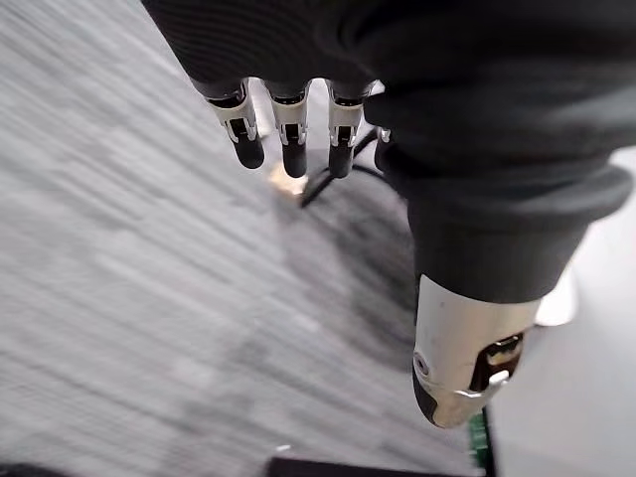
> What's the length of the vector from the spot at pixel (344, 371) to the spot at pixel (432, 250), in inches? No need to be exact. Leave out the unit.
34
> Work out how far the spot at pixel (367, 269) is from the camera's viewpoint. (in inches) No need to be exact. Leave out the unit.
38
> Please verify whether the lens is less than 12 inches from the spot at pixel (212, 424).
No
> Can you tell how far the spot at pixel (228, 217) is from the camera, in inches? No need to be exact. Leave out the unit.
32
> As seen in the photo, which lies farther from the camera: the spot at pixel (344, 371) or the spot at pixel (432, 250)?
spot at pixel (344, 371)
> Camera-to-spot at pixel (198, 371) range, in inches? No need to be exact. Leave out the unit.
26
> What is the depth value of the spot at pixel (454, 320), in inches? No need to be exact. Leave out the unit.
3
